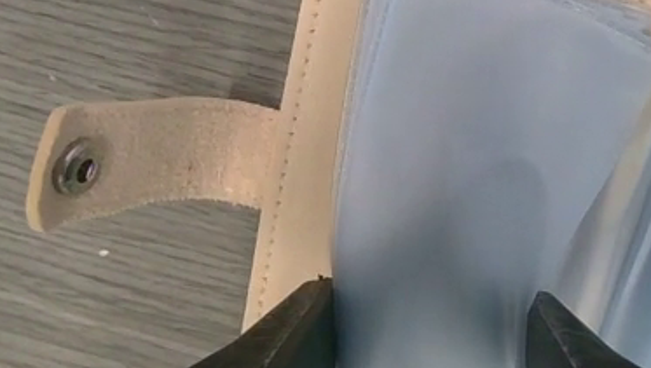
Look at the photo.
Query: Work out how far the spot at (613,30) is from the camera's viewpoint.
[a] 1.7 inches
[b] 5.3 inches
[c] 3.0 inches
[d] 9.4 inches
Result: b
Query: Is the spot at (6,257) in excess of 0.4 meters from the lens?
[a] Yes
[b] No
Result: b
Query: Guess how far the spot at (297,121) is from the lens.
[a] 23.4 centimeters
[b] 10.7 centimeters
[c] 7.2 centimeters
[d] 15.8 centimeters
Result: d
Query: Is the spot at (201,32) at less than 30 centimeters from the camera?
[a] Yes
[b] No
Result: a
